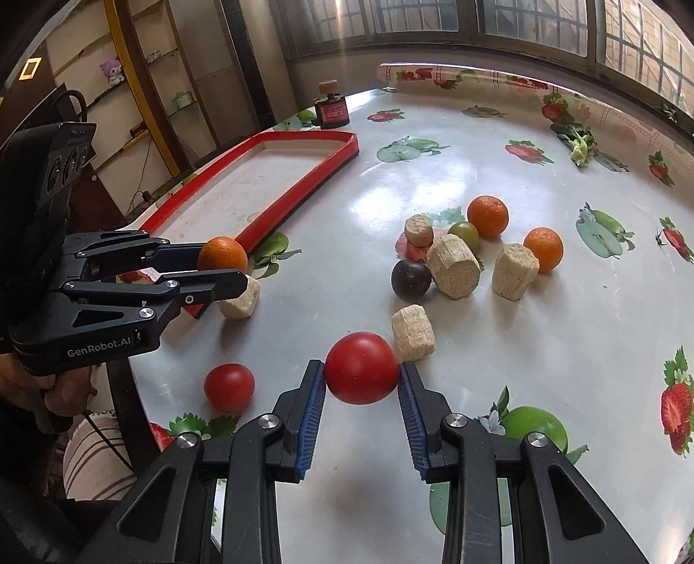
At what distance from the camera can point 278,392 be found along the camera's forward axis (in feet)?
0.55

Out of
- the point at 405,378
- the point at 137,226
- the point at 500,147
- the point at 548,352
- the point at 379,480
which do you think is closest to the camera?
the point at 405,378

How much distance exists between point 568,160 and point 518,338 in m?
0.34

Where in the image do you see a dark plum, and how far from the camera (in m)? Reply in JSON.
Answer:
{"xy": [412, 279], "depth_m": 0.179}

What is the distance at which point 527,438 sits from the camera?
59 millimetres

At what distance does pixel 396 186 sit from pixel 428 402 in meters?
0.25

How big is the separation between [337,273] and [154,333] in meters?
0.15

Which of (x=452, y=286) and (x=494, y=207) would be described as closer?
(x=452, y=286)

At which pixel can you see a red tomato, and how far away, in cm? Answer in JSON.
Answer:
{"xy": [362, 368], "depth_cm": 10.5}

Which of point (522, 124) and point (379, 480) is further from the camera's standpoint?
point (522, 124)

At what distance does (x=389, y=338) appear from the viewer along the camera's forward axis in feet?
0.58

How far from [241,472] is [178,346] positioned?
0.19 m

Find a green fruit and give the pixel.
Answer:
(465, 233)

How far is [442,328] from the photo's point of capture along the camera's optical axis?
173 millimetres

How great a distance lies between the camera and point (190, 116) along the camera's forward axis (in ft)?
5.08

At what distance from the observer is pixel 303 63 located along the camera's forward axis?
62.34 inches

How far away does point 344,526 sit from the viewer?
0.11 m

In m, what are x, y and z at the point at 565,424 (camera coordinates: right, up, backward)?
(0.130, -0.084, -0.112)

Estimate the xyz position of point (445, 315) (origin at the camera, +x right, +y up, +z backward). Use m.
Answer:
(0.067, -0.023, -0.179)

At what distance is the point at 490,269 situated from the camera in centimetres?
19.5
